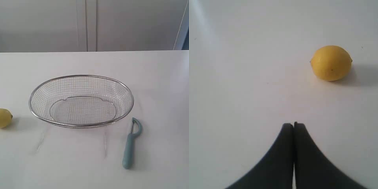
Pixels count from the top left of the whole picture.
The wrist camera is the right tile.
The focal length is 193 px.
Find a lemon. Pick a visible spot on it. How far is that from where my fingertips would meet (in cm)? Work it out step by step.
Where the fingertips would meet: pixel (293, 137), depth ≈ 12.0 cm
Lemon: pixel (331, 62), depth ≈ 28.1 cm
Ahead = object depth - fingertip depth = 28.1 - 12.0 = 16.1 cm
Right of the fingertips ≈ 5.7 cm
Down from the fingertips ≈ -6.5 cm
Total distance = √(ahead² + right² + down²) = √(16.1² + 5.7² + (-6.5)²) = 18.3 cm
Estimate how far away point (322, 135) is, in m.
0.248
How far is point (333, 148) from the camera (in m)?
0.234
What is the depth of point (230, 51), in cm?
39.6
